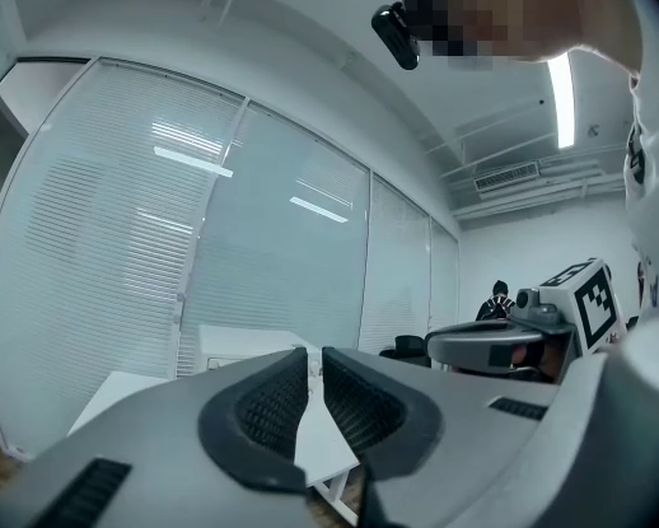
Depth-wise, of point column 293, row 220 and point column 326, row 89, the nearer is point column 293, row 220.
Depth-wise, of point column 154, row 250 and point column 263, row 127, the nearer is point column 154, row 250.
Depth-wise, of point column 416, row 271 and point column 445, row 236, the nearer is point column 416, row 271.
Seen from the camera, point column 246, row 108 lies at a depth of 88 centimetres.
The segment joining point column 246, row 108 and point column 416, row 271 has a length of 194 centimetres.
The real-world distance between point column 154, row 250 and point column 326, row 89 is approximately 177 centimetres.
